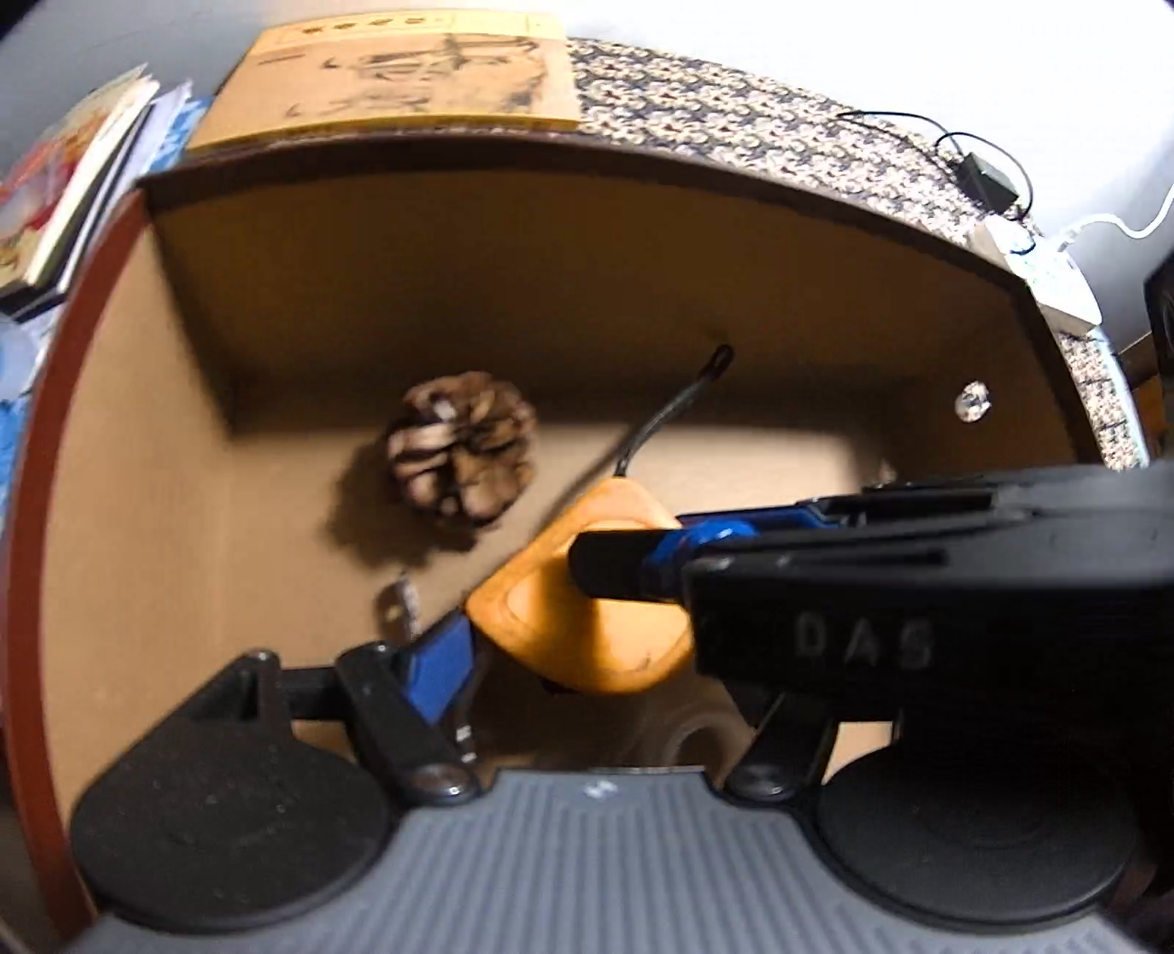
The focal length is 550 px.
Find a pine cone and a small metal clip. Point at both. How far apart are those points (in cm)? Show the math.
Pine cone: at (461, 458), depth ≈ 15.8 cm
Small metal clip: at (407, 602), depth ≈ 16.9 cm
Difference in the image plane ≈ 5.2 cm
Depth difference = 16.9 - 15.8 = 1.1 cm
Distance = √(difference in the image plane² + depth difference²) = √(5.2² + 1.1²) = 5.3 cm
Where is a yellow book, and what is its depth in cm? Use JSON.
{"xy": [396, 74], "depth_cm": 25.5}
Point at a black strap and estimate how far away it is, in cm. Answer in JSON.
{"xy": [664, 418], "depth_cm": 20.1}
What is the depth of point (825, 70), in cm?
37.2
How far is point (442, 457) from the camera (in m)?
0.157
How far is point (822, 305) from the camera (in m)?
0.184
